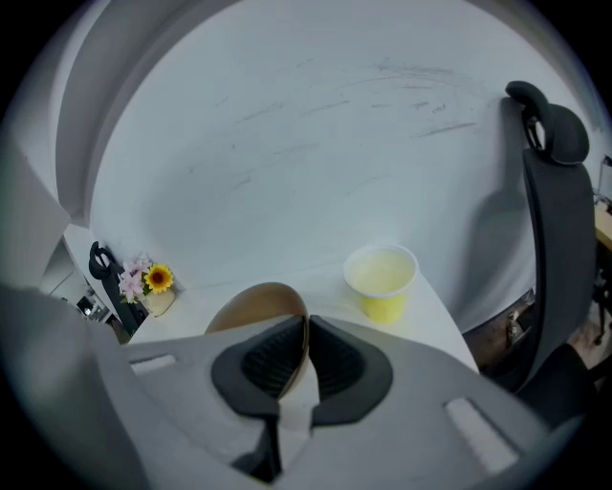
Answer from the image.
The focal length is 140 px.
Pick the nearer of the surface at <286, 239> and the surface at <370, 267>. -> surface at <370, 267>
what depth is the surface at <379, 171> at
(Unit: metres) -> 0.194
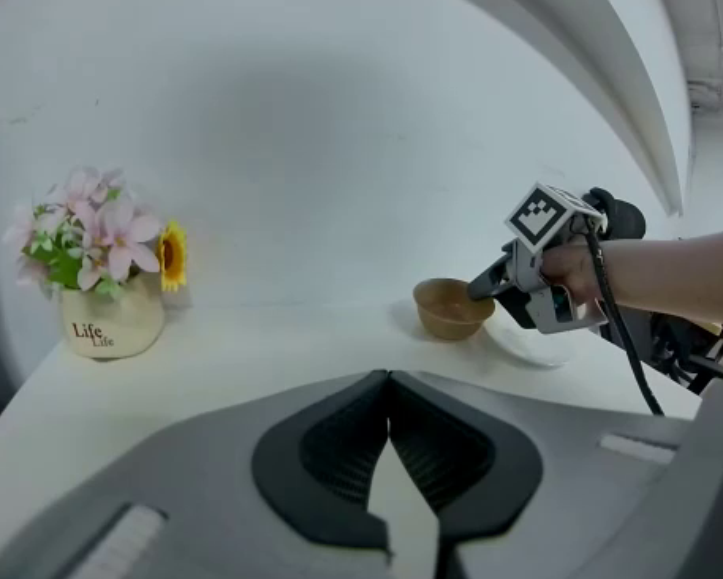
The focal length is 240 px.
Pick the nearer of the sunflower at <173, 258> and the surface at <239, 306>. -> sunflower at <173, 258>
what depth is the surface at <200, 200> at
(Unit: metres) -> 0.265
